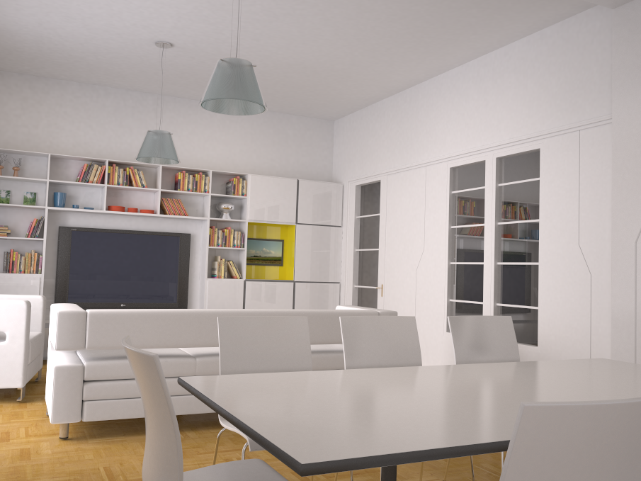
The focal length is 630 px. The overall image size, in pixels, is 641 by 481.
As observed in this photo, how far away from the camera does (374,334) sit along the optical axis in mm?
3388

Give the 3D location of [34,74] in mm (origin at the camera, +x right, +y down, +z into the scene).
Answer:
(-3583, -2076, 7868)

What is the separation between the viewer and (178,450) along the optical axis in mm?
1693

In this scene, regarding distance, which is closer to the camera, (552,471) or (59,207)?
(552,471)

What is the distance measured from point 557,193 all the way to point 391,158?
291 cm

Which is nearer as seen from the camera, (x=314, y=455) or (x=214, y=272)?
(x=314, y=455)

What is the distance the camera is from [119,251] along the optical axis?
26.7 feet

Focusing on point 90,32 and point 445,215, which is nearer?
point 90,32

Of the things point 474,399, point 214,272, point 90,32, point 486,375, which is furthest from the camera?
point 214,272

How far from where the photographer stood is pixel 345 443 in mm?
1610

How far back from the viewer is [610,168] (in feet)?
16.8

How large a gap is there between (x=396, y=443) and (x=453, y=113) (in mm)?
5898

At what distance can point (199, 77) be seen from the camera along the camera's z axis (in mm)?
7752

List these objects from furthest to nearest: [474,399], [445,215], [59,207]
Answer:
[59,207] → [445,215] → [474,399]

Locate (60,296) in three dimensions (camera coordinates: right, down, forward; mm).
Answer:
(-3225, 694, 7825)

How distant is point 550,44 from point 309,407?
493cm

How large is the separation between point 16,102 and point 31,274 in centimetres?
217

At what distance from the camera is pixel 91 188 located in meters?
8.09

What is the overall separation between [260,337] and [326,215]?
20.3 feet

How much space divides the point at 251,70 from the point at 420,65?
3.34 metres

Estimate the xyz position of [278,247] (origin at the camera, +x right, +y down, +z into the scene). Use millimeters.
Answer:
(-620, 103, 9181)

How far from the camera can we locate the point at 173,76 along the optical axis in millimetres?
7726

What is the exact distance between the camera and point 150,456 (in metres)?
1.89
